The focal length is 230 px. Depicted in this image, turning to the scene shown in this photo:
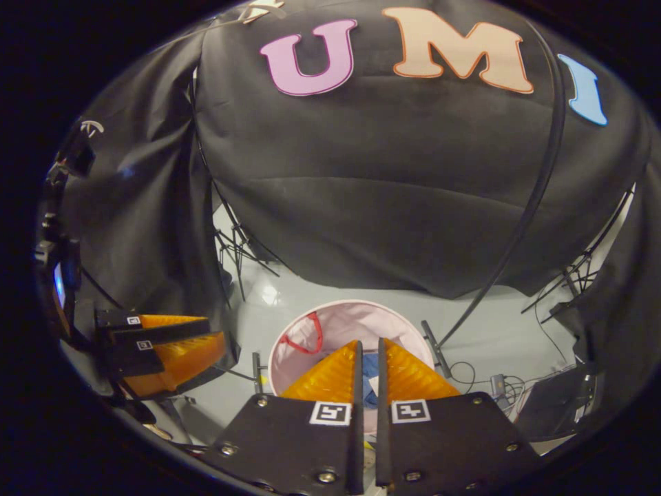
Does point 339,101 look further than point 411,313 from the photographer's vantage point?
No

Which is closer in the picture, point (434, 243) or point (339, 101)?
point (339, 101)

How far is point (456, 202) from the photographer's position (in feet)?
1.634

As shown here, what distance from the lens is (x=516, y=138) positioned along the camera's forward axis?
315 mm

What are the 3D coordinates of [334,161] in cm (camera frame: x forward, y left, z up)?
(54.4, -0.4, 26.0)

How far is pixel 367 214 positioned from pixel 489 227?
0.370 meters

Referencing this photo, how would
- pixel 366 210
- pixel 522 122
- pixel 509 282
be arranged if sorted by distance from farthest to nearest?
pixel 509 282
pixel 366 210
pixel 522 122

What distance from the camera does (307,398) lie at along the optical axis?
77 millimetres

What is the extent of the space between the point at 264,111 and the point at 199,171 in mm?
326

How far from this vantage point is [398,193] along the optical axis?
0.545 m

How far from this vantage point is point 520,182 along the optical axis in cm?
38.2

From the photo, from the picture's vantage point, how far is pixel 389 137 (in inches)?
17.80

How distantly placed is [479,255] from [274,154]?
74.4 centimetres

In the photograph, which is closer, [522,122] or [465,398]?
[465,398]

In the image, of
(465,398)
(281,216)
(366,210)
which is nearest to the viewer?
(465,398)

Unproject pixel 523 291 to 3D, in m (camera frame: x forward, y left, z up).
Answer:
(0.882, -1.106, -0.290)

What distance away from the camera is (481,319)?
898mm

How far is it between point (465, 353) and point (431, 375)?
42.33 inches

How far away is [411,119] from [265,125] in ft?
1.318

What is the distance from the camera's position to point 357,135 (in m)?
0.476

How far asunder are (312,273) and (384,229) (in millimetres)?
463

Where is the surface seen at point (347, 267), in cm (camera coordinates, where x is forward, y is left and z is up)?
(88.2, -6.7, -9.0)

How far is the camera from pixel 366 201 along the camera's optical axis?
0.594m
